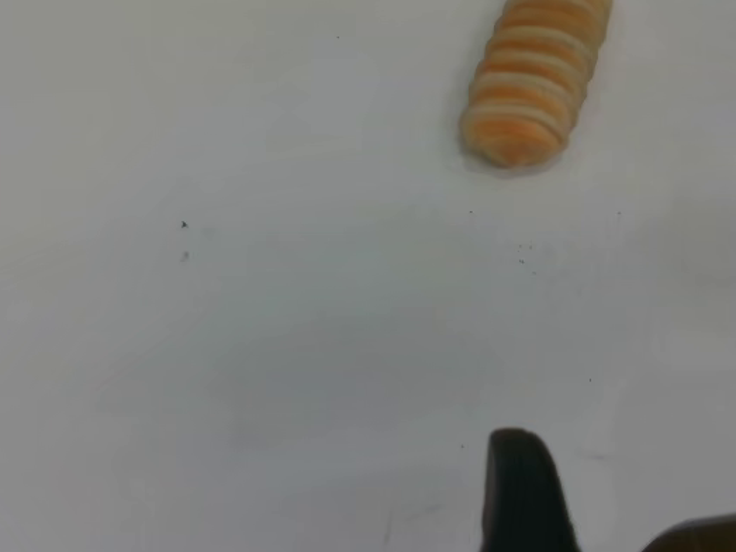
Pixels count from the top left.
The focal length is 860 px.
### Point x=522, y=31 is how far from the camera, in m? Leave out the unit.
0.469

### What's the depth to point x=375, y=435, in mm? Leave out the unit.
411

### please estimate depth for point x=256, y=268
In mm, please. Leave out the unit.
467

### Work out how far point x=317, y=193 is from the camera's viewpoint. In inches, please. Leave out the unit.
19.4

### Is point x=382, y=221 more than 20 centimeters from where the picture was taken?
yes

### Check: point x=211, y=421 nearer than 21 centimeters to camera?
no

